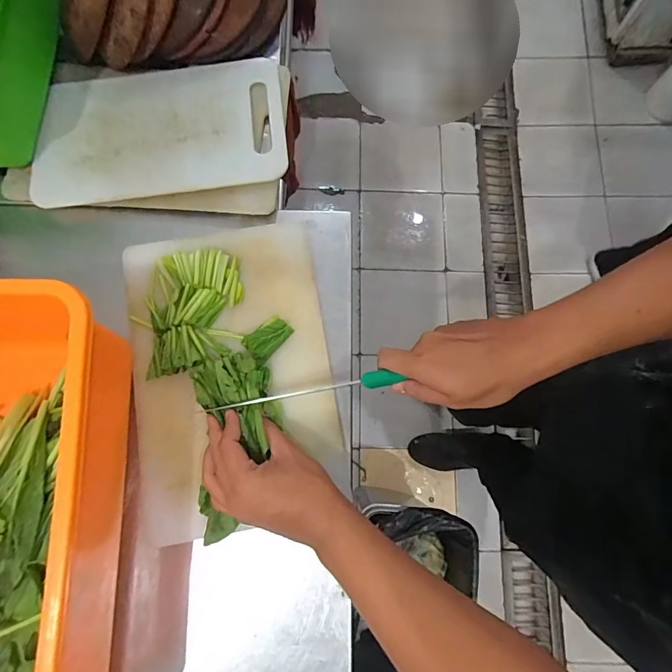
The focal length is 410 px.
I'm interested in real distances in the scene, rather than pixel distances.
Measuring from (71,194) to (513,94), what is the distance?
173.5 centimetres

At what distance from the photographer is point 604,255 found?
1386mm

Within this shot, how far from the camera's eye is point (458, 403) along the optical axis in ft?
1.308

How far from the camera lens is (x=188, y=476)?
0.467 metres

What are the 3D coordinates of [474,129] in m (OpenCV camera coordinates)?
(0.522, -0.777, 1.542)

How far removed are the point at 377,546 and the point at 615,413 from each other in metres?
0.367

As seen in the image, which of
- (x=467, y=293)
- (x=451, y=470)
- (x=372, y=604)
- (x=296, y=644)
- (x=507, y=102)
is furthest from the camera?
(x=507, y=102)

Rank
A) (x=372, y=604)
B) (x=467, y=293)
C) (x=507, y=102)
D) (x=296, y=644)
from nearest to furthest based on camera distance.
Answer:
1. (x=372, y=604)
2. (x=296, y=644)
3. (x=467, y=293)
4. (x=507, y=102)

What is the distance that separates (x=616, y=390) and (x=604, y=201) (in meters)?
1.295

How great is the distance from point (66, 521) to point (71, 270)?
1.094 feet

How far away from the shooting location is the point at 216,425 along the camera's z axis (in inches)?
17.49

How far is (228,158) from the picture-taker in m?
0.524

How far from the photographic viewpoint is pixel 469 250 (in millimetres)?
1476

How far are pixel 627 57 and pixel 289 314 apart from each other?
189.7 cm

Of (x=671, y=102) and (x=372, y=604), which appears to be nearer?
(x=372, y=604)

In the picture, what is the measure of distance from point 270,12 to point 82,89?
27.8 cm

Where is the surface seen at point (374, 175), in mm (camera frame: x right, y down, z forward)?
(140, -581, 1481)

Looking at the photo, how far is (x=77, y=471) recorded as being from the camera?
0.332 m

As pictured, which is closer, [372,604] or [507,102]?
[372,604]

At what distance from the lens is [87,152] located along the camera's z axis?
532mm

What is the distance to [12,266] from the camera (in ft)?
1.721

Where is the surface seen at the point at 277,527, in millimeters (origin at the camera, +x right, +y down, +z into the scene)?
(-58, 189, 405)

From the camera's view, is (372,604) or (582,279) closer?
(372,604)
